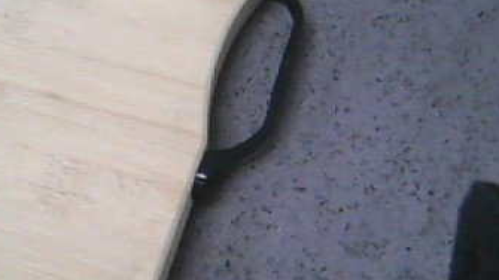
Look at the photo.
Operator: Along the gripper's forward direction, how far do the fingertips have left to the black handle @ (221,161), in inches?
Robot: 5.0
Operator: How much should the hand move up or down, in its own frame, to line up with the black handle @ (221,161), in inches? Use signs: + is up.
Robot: -2.3
